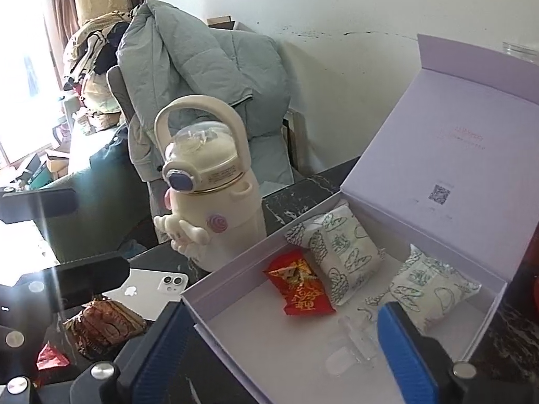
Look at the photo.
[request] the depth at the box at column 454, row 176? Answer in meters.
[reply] The depth is 0.312 m.
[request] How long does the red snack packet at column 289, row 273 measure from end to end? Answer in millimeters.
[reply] It comes to about 72 mm.
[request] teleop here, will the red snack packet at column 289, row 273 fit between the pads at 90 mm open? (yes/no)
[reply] yes
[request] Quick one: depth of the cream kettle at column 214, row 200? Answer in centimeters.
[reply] It's roughly 29.8 cm from the lens.
